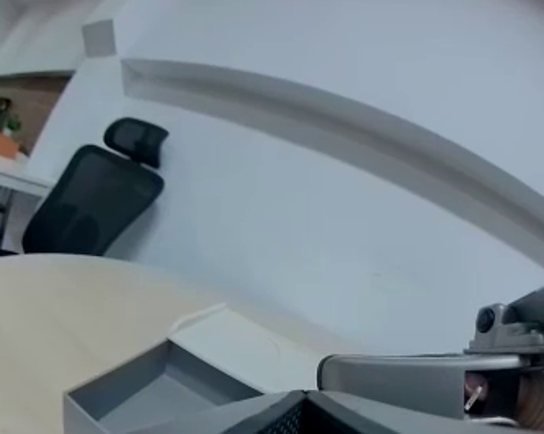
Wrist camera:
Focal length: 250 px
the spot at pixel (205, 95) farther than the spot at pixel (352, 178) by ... 29.7 cm
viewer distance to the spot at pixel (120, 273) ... 52.4 cm
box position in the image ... (139, 390)
